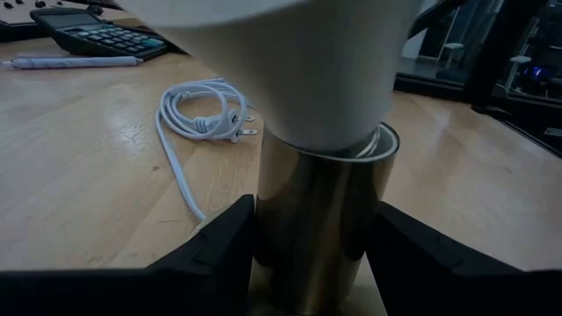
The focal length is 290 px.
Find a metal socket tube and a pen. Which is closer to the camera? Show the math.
Metal socket tube: at (320, 190), depth ≈ 7.2 cm
Pen: at (126, 61), depth ≈ 37.4 cm
Comparison: 7.2 < 37.4
Closer to the camera: metal socket tube
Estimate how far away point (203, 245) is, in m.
0.068
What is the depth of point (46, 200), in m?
0.149
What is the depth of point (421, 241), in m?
0.069
